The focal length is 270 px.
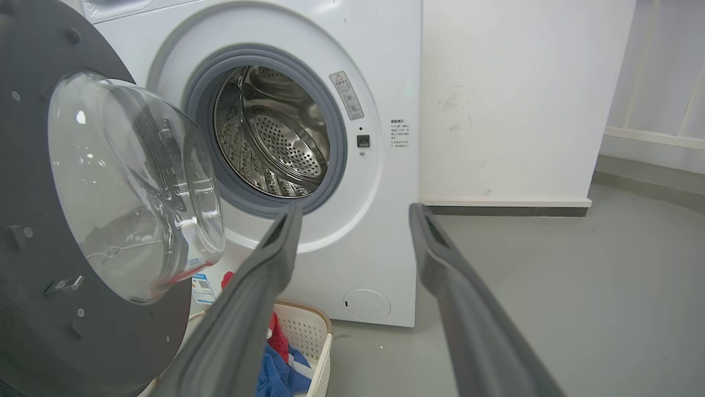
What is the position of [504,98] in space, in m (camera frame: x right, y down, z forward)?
(0.523, -0.332, 0.918)

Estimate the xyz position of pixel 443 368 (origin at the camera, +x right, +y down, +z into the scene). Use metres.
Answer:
(0.203, 0.375, 0.589)

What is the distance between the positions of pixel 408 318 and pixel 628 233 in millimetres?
901

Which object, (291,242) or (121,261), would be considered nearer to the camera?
(291,242)

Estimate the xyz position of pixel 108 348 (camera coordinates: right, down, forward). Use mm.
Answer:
(-213, 134, 232)

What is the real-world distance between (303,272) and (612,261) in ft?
3.087

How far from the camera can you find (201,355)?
58 mm

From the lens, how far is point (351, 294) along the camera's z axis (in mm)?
640

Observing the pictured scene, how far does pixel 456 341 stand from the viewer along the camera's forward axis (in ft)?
0.231

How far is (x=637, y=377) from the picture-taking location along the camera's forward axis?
517 mm

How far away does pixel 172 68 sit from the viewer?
0.508 metres

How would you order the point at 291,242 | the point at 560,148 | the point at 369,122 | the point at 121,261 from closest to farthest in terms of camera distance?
the point at 291,242, the point at 121,261, the point at 369,122, the point at 560,148

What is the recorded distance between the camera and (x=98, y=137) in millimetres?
250

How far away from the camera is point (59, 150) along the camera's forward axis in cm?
21.7

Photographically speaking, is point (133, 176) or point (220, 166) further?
point (220, 166)

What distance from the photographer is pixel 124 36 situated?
0.473 meters

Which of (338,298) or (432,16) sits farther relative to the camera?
(432,16)

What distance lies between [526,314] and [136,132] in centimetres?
87.6

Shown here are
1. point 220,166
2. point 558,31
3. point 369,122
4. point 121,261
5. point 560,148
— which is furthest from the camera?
point 560,148

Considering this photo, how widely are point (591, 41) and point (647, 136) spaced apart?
712 mm

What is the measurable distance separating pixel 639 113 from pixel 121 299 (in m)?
1.764

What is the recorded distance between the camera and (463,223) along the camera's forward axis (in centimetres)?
109.0

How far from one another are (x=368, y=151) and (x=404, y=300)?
353 mm
